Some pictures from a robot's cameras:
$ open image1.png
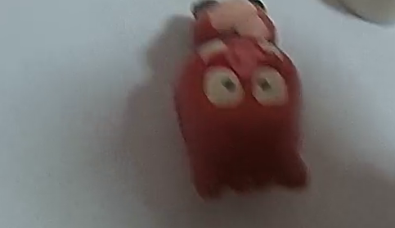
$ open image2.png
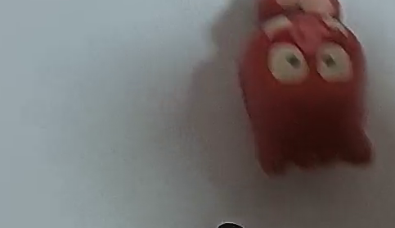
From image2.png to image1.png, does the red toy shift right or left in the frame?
Left
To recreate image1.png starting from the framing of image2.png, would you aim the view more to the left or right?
Right
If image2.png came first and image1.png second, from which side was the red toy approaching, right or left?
Right
